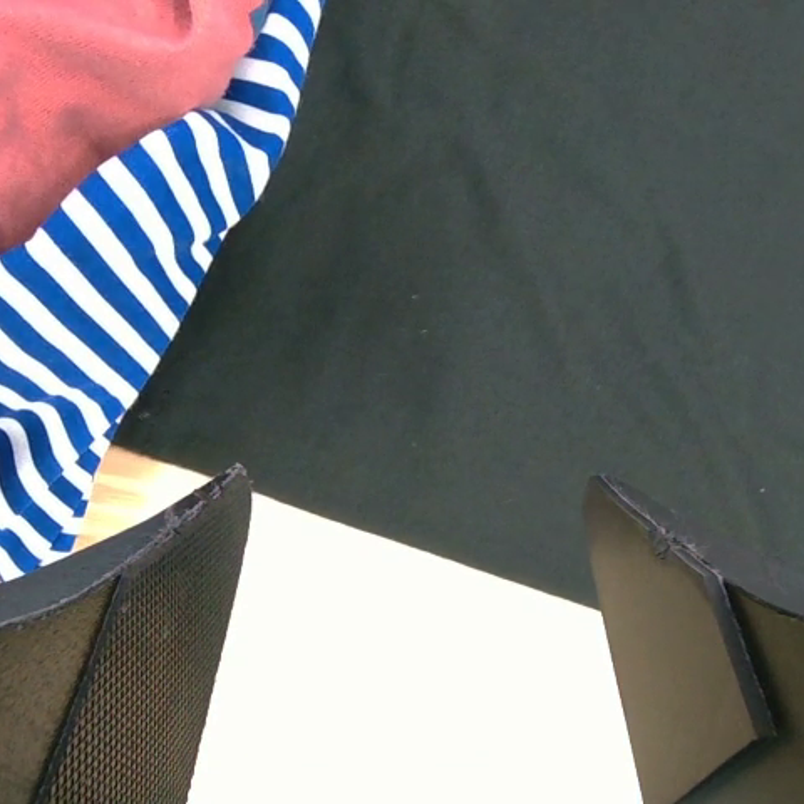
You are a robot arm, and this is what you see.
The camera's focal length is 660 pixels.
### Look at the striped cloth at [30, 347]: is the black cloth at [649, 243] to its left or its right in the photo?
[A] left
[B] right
B

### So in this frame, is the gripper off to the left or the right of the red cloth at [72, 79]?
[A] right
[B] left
A

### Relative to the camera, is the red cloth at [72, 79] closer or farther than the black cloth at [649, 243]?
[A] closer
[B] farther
A

